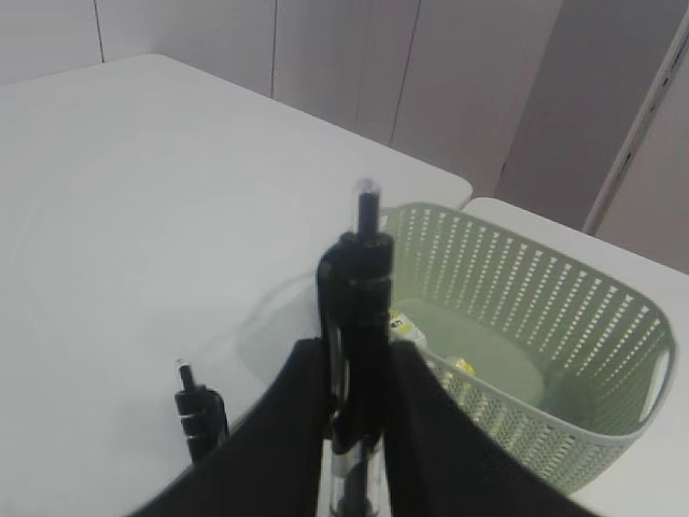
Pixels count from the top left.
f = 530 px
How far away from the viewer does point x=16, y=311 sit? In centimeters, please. ~40.9 cm
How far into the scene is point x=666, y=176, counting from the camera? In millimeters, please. ~1234 mm
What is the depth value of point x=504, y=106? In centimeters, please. ~155.8 cm
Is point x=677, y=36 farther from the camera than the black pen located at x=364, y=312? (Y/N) Y
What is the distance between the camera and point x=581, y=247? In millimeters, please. ~580 mm
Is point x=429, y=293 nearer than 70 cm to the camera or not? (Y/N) Y
